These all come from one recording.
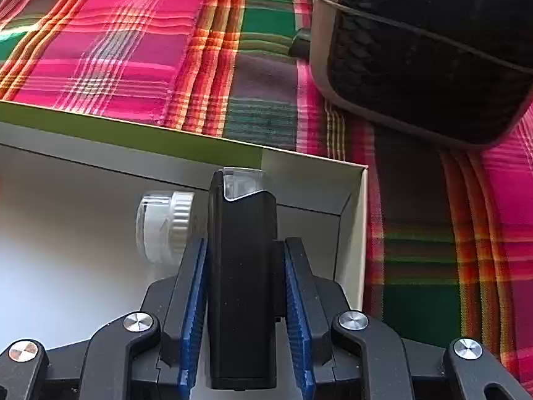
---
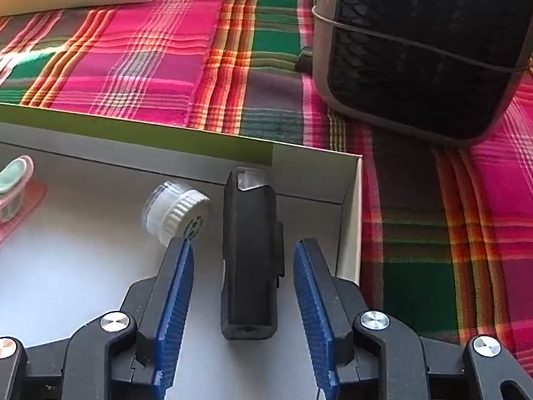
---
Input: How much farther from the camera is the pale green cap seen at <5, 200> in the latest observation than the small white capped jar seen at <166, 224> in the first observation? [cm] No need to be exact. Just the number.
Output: 4
